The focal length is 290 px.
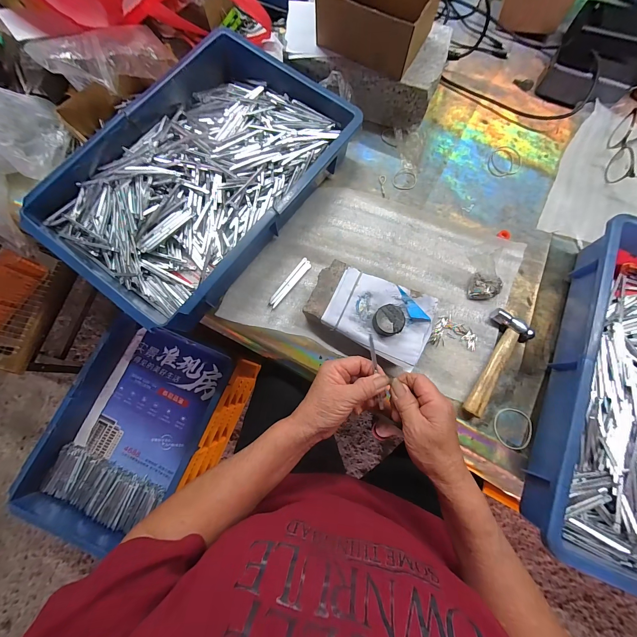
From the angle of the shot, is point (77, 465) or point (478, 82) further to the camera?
point (77, 465)

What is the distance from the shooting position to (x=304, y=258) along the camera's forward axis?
0.445m

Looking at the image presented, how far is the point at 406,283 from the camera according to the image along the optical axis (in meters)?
0.435

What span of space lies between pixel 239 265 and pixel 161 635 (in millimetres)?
353

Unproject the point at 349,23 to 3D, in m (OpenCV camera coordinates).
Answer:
(0.043, -0.406, 0.394)

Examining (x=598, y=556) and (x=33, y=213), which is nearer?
(x=598, y=556)

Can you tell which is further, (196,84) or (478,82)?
(478,82)

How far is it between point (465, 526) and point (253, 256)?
0.409 meters

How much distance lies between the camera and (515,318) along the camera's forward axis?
41.5 cm

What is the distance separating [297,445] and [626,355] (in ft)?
1.484

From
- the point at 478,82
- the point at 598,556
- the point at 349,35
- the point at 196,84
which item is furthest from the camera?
the point at 478,82

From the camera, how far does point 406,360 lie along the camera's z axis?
376mm

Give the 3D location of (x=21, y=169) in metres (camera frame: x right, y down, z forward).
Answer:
(-0.466, -0.234, 0.450)

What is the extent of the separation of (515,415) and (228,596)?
0.394m

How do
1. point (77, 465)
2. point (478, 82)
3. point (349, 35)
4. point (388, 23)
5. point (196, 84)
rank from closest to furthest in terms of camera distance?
1. point (388, 23)
2. point (349, 35)
3. point (196, 84)
4. point (478, 82)
5. point (77, 465)

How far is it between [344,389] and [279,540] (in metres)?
0.140

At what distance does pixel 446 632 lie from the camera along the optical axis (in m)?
0.189

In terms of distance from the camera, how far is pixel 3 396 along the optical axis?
864mm

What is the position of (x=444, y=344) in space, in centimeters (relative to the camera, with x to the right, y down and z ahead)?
(18.5, 3.8, 42.1)

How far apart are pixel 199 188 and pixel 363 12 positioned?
31.9cm

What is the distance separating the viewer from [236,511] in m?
0.284

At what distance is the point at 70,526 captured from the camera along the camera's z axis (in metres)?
0.556

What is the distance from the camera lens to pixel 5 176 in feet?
1.506
